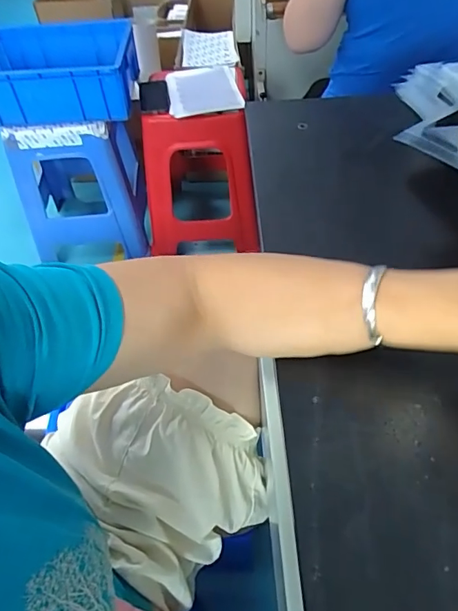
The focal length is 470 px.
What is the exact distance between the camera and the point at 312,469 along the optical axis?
1.077 ft

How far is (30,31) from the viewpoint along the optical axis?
1250mm

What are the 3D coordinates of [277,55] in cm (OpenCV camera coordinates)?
(13.6, -69.5, 129.2)

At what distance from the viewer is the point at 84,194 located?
1.67 meters

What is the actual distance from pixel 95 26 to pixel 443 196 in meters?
1.11

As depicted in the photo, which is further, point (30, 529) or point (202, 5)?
point (202, 5)

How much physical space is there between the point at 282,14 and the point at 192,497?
39.90 inches

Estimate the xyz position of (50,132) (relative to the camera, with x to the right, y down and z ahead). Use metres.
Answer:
(-0.454, -0.442, 1.187)

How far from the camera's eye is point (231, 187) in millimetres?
1366

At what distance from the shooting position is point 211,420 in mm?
481

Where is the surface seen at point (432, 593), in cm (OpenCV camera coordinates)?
(11.7, 16.4, 27.9)

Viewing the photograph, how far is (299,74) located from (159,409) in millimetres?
1136

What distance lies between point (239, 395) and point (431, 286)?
0.23 meters

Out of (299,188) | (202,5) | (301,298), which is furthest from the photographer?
(202,5)

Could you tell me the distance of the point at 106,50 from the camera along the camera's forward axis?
48.11 inches

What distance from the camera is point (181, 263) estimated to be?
0.38 metres

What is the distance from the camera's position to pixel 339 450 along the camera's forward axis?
0.34m

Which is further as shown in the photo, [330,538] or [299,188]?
[299,188]

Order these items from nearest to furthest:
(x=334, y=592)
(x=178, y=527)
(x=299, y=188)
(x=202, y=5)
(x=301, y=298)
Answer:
(x=334, y=592)
(x=301, y=298)
(x=178, y=527)
(x=299, y=188)
(x=202, y=5)

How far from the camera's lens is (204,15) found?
183.6 cm

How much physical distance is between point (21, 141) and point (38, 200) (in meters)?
0.17

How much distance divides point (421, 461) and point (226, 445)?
0.21 m
